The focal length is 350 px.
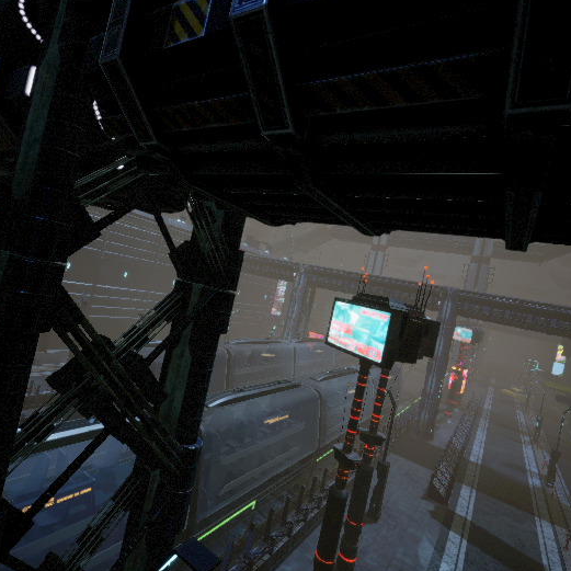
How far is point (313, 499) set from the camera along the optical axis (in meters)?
16.1

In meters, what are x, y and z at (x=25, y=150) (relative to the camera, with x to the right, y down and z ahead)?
(-2.54, -1.31, 3.25)

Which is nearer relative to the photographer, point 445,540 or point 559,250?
point 445,540

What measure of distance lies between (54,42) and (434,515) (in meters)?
22.1

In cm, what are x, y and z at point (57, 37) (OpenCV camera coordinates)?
(-220, -239, 319)

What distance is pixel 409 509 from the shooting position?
17909 millimetres

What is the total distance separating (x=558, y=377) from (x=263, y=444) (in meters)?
64.6

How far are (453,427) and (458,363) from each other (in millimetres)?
6013

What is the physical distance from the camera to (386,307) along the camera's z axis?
9.32 m

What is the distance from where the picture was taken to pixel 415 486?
67.2ft

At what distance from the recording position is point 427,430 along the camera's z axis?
93.5 feet

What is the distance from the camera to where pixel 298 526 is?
1337cm

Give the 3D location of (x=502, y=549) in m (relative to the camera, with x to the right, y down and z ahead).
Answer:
(9.59, 11.72, 16.50)

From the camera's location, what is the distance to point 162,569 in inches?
189

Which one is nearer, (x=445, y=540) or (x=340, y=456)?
(x=340, y=456)

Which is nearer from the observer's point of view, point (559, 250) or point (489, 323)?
point (559, 250)

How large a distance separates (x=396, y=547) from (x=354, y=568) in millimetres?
2674

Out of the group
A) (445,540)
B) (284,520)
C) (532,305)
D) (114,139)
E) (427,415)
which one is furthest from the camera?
(427,415)

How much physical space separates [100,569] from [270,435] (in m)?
7.12

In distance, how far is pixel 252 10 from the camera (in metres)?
1.78

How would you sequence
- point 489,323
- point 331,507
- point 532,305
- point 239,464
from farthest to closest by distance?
point 489,323 → point 532,305 → point 239,464 → point 331,507

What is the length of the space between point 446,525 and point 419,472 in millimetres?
5036

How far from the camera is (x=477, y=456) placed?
2764cm
